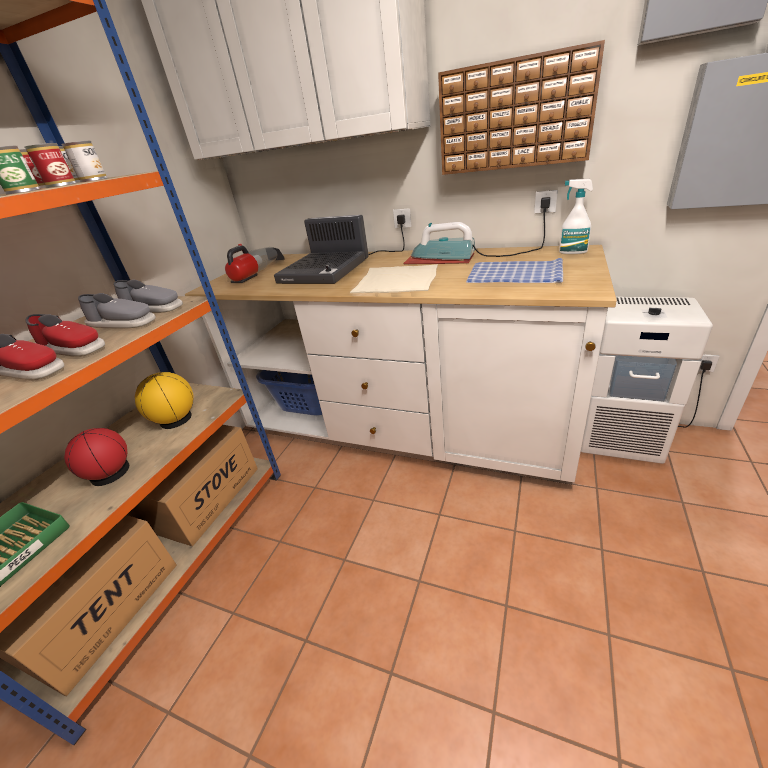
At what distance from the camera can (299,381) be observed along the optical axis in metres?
2.463

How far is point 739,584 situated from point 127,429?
2254 mm

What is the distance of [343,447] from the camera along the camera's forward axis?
2112 mm

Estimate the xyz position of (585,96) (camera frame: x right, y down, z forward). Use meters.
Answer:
(0.720, -1.027, 1.409)

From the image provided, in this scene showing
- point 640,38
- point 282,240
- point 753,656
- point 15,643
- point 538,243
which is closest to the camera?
point 15,643

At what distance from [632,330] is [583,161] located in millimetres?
676

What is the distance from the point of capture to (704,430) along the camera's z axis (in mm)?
1889

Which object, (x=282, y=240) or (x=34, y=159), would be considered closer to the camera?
(x=34, y=159)

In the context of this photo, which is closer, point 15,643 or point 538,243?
point 15,643

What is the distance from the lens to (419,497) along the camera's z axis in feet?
5.787

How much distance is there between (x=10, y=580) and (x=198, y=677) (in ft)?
2.025

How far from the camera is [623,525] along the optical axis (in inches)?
60.02

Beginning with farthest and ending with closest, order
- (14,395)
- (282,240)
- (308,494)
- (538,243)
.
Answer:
(282,240)
(308,494)
(538,243)
(14,395)

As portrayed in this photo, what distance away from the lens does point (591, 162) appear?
4.955ft

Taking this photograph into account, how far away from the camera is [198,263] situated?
55.19 inches

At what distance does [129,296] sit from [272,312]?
979mm

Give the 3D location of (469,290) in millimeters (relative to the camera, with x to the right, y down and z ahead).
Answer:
(302, -330, 1393)

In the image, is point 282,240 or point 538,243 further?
point 282,240

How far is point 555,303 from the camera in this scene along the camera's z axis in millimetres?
1245

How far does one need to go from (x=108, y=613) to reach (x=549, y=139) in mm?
2182

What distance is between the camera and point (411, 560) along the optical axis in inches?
59.54

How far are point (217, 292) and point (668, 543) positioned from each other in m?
2.060

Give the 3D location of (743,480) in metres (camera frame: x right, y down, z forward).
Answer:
(1.483, 0.398, 1.627)
